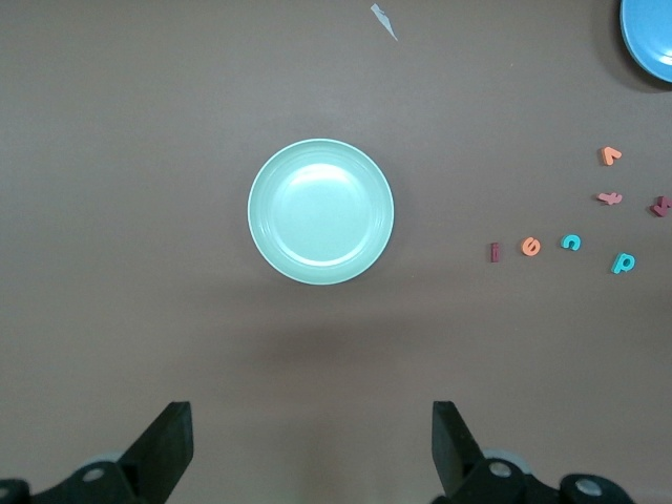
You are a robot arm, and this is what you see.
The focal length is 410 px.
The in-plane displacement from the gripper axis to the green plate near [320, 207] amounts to 1 in to the left and 4 in up.
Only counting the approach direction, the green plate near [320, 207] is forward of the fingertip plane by 16 in.
